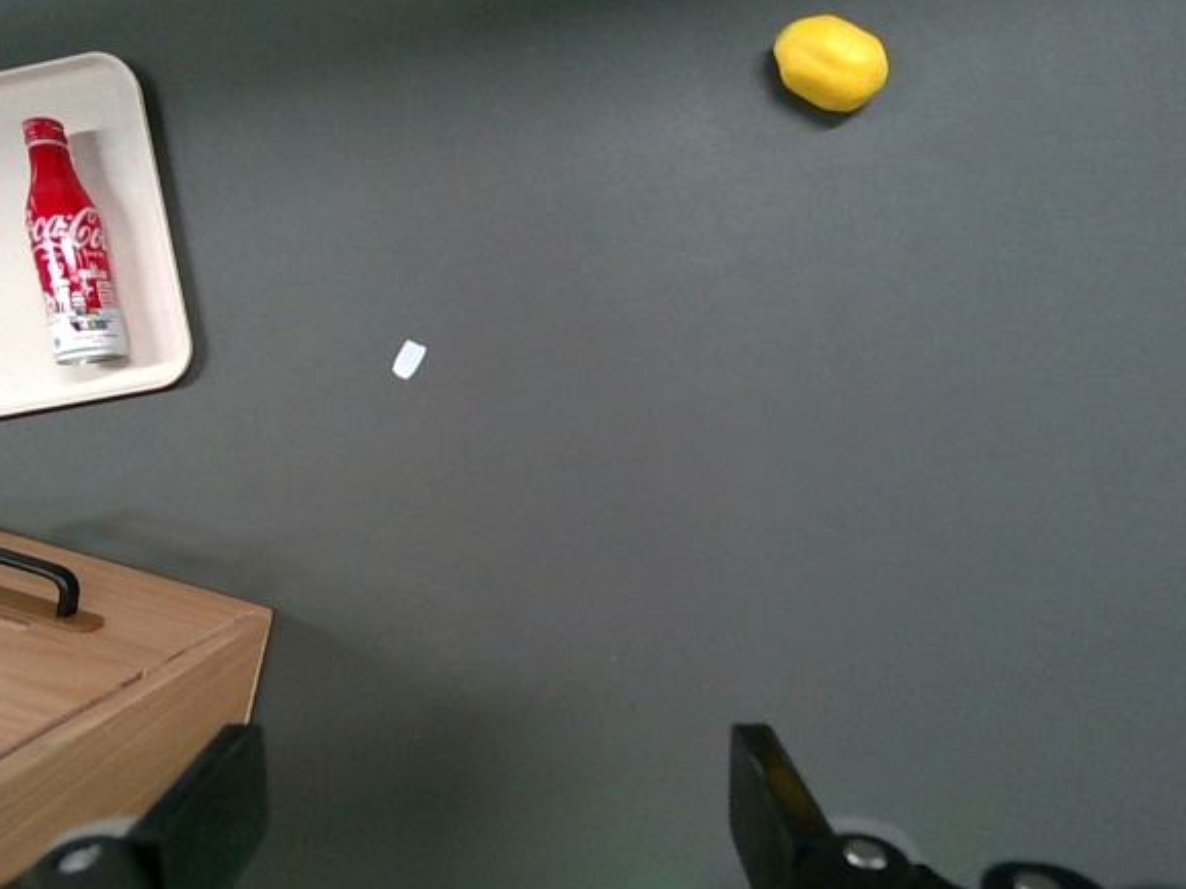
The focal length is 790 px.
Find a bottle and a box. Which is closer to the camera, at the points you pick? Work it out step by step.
Bottle: pixel (66, 235), depth ≈ 60.8 cm
Box: pixel (85, 672), depth ≈ 46.5 cm
Compare the depths: 46.5 < 60.8
Closer to the camera: box
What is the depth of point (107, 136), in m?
0.638
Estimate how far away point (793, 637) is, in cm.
63.8
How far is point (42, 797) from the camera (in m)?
0.384
